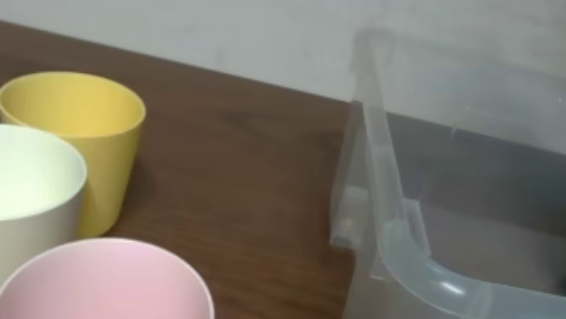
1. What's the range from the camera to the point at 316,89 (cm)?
61.6
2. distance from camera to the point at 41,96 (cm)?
34.0
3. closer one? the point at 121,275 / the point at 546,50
point at 121,275
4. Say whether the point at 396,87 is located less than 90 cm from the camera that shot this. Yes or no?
yes
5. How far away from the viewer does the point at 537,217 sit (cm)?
45.9
